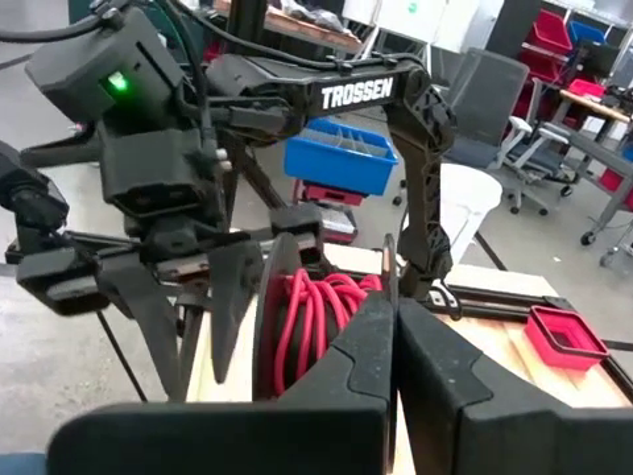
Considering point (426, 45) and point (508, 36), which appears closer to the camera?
point (508, 36)

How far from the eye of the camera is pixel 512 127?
2935mm

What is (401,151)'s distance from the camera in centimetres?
55.0

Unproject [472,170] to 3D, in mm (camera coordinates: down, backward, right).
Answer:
(-337, -2097, 793)

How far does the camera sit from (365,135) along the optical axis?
242.1 cm

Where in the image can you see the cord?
(314, 314)

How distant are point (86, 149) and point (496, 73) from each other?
3.08 meters

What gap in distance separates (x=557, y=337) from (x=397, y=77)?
60.5cm

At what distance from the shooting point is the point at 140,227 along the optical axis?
0.27m

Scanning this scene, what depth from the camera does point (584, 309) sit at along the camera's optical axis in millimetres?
2449

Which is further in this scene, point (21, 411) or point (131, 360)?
point (131, 360)

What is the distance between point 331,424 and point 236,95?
0.33m

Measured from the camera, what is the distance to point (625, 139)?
3138 millimetres

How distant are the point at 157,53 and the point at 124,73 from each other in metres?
0.03

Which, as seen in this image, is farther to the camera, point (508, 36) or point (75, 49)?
point (508, 36)

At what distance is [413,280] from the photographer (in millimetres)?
739

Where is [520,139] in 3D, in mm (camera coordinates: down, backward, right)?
(-774, -3225, 1606)

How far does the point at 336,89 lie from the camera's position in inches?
15.70
